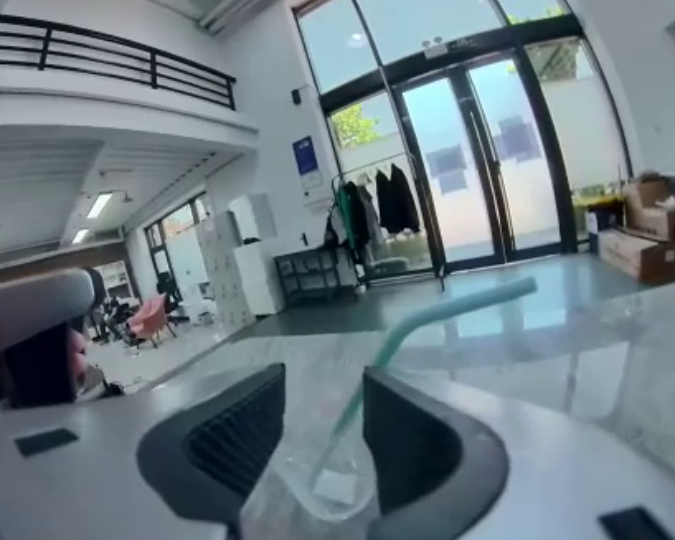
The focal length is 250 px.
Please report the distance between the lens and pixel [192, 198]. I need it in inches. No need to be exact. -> 171 in
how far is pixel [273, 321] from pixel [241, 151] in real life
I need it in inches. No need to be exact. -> 95 in
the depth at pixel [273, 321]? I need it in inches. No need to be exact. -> 126 in
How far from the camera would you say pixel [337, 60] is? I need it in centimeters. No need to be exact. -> 269 cm
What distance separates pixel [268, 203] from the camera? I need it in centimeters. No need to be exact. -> 341 cm
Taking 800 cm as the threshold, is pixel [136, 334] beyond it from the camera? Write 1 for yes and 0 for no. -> 0
